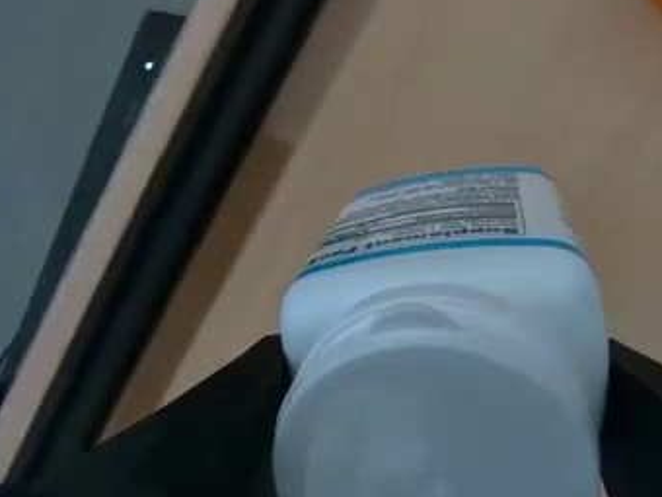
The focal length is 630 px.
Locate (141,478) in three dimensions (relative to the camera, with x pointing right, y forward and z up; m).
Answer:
(-0.018, 0.062, -0.022)

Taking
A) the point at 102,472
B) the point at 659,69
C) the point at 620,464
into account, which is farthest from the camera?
the point at 659,69

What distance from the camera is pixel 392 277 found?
0.089 metres

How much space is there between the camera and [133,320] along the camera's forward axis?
21.7cm

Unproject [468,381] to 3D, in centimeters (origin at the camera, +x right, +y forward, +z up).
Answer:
(1.6, 7.0, -1.5)

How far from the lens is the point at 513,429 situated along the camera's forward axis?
7.0cm

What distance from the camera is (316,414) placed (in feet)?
0.247

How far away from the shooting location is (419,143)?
0.167m

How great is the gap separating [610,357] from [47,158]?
1.231 metres

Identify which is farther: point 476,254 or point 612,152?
point 612,152

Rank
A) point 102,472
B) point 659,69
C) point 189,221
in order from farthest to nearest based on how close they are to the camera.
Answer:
point 189,221 → point 659,69 → point 102,472

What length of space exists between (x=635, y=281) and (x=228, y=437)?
126 millimetres

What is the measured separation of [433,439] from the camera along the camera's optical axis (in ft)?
0.238

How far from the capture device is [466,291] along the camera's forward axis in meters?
0.082

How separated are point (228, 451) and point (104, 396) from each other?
0.547 feet

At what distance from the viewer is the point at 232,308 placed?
182 millimetres

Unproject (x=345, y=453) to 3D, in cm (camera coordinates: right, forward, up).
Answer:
(0.2, 7.5, -2.5)

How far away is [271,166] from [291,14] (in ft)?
0.146

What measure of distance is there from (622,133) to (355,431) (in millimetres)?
119

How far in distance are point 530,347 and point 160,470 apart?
1.66 inches

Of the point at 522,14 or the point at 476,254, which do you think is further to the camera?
the point at 522,14

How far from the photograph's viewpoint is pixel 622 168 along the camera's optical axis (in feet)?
0.511

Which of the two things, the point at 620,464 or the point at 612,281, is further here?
the point at 612,281
